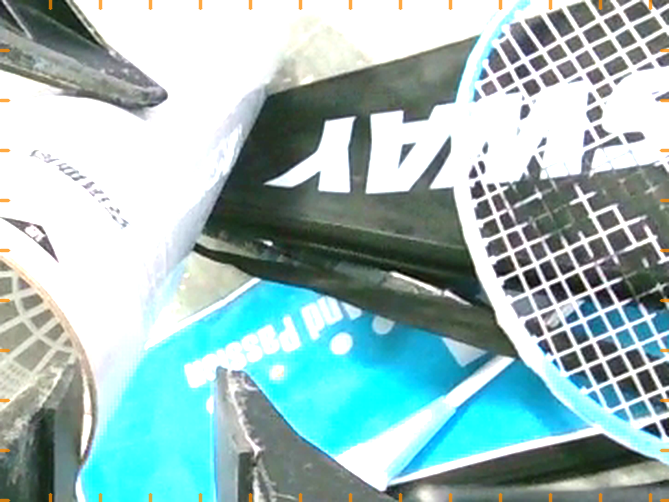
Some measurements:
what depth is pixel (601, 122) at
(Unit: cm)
About 39.6 cm

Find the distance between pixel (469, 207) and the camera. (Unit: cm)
About 38.0 cm

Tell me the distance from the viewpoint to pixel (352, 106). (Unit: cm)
About 44.7 cm

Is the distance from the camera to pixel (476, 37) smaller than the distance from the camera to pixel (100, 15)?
Yes

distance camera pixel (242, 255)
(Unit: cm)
About 41.2 cm

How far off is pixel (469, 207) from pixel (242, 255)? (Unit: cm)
About 11.3 cm

